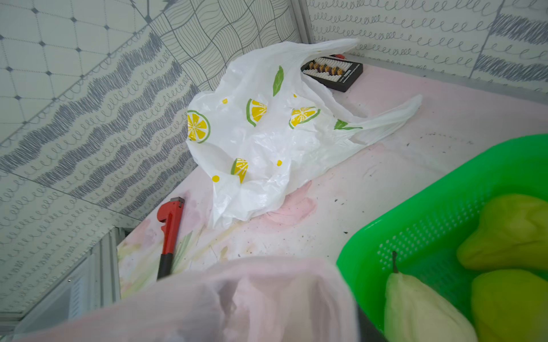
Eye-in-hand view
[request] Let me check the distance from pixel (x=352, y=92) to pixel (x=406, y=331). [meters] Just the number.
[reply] 0.379
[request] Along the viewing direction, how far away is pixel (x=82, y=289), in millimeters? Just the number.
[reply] 435
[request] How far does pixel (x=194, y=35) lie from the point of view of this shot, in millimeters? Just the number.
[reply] 411
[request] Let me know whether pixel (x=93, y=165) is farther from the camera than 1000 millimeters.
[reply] nope
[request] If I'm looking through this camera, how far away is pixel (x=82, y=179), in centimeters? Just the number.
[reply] 41.3
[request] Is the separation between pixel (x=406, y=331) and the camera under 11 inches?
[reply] yep
